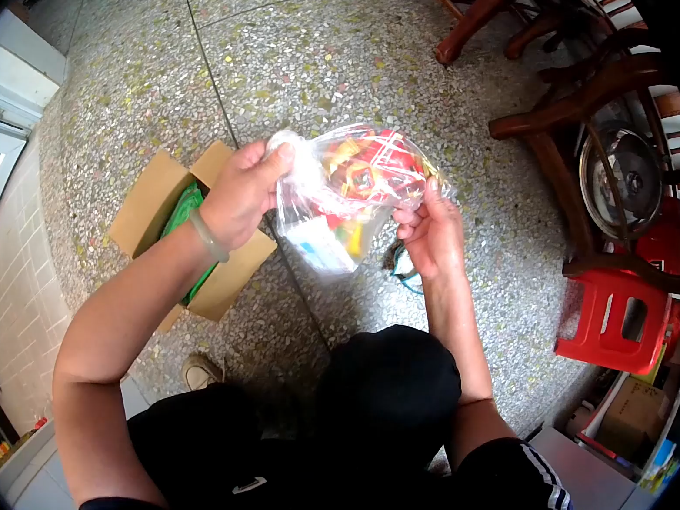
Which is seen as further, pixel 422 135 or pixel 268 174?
pixel 422 135

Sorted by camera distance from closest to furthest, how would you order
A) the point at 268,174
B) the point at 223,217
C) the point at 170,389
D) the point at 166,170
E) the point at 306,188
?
the point at 223,217 → the point at 268,174 → the point at 306,188 → the point at 166,170 → the point at 170,389

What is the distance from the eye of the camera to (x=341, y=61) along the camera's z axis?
1.678ft

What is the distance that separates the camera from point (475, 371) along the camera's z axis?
0.283 metres

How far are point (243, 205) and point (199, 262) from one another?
64mm

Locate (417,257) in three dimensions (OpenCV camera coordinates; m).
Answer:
(0.092, 0.003, 0.308)

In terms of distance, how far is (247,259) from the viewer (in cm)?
36.3

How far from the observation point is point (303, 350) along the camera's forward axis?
1.772 feet

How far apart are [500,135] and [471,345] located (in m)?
0.592

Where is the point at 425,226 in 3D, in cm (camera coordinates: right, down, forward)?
(10.5, -3.5, 31.6)

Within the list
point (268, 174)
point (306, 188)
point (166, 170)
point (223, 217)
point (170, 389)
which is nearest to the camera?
point (223, 217)

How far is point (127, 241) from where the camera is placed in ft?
1.044

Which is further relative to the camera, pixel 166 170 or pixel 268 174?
pixel 166 170

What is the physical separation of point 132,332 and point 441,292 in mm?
322

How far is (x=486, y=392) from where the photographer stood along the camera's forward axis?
0.286 metres

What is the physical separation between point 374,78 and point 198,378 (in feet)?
2.565

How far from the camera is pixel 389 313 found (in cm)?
56.8

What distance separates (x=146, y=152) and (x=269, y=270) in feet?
1.303

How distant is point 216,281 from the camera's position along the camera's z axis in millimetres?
339

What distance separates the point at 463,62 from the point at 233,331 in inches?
36.83

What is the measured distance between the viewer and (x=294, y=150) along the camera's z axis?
23.3cm

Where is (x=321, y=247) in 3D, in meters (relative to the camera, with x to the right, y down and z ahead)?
(-0.020, -0.009, 0.301)

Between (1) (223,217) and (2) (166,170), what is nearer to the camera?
(1) (223,217)
